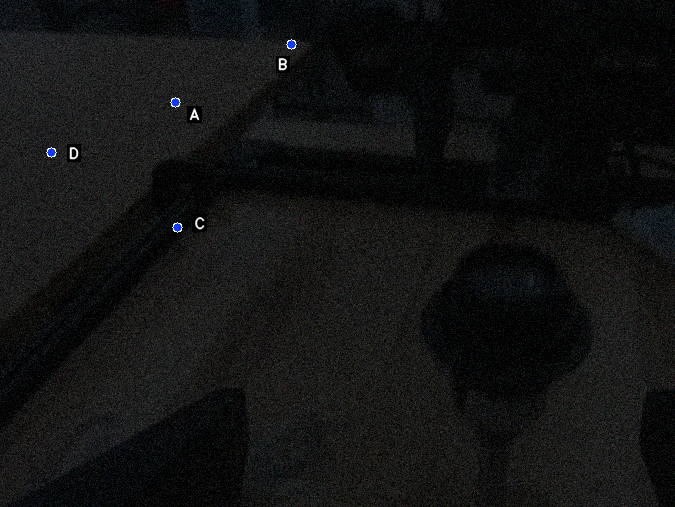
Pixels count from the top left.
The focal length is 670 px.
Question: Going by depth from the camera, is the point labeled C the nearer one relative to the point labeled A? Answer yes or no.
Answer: yes

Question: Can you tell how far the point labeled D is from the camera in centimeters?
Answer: It's about 84.4 centimetres away.

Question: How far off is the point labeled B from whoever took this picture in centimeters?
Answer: Approximately 112.9 centimetres.

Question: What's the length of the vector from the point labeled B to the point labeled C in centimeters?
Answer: Looks like 56.1 centimetres.

